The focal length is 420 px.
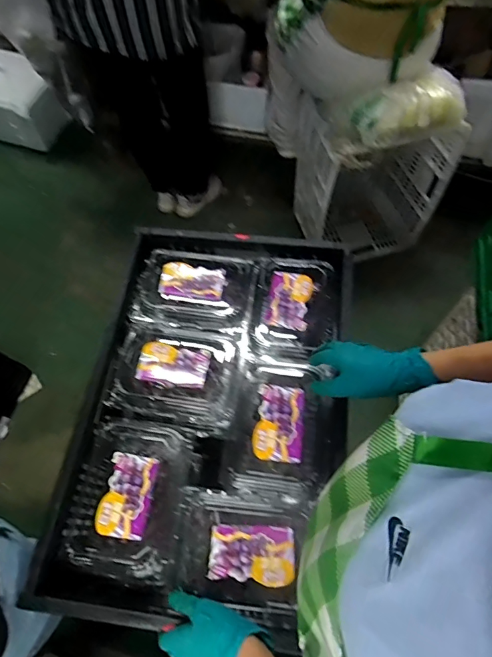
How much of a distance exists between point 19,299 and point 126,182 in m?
0.80

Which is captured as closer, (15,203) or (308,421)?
(308,421)

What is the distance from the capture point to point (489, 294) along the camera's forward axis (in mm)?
887

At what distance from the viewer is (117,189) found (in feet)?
7.02

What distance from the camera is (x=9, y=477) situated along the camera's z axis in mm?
1529

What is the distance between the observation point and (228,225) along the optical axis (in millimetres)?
2156

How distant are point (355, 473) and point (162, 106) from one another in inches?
80.35

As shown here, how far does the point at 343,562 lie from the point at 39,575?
0.45 meters

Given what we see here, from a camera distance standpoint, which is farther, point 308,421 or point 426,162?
point 426,162

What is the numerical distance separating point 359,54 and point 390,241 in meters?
0.97

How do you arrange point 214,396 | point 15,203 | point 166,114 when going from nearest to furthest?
point 214,396, point 166,114, point 15,203

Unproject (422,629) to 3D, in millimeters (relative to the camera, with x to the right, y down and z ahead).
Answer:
(89, 152, 212)

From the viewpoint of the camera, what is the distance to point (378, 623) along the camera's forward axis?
23.4cm

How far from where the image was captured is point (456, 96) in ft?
4.12

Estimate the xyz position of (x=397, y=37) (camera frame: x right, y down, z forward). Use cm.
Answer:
(40.4, -77.6, 112.1)

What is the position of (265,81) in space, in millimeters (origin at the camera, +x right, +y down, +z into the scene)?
(85, -1098, 1867)

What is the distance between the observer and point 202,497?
0.60 m

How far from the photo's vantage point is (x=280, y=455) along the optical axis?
0.60 meters

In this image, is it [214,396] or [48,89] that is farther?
[48,89]

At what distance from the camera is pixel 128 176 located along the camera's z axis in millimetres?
2069

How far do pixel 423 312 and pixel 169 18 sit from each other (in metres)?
1.46

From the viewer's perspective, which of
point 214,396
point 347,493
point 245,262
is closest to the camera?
point 347,493

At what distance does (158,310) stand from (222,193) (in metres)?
1.58
